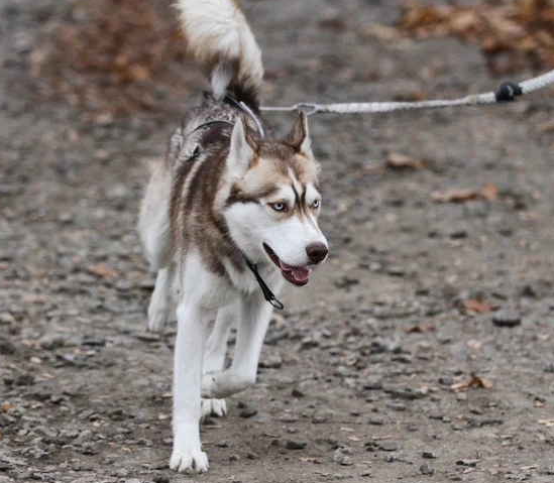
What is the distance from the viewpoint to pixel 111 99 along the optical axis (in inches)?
928

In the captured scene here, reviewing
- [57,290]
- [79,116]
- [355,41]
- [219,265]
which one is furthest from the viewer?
[355,41]

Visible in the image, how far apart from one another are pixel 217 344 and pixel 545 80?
2.53m

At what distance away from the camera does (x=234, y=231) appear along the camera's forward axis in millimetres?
9203

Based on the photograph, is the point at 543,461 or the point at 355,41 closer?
the point at 543,461

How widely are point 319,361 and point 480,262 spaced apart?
12.0 ft

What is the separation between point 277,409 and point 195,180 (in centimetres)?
167

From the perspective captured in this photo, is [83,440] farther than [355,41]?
No

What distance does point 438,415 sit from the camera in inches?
432

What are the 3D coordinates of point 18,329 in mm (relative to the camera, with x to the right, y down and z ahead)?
(-1611, 547, 12829)

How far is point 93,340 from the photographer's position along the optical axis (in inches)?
497

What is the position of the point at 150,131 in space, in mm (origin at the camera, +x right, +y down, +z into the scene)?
(-1358, -1184, 22143)

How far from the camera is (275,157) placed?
918cm

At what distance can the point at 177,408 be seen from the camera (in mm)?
9741

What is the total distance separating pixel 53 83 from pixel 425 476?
15.5m

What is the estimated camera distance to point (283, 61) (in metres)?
26.5

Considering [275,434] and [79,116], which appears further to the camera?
[79,116]

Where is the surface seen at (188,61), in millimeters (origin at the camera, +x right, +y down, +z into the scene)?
(-1136, -2311, 26317)

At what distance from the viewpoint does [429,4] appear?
29.6 metres

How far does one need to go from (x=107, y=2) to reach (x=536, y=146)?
1011 cm

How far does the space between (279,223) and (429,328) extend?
5.06 m

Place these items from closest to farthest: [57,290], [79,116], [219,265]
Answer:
[219,265] → [57,290] → [79,116]

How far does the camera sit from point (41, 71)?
2483 cm
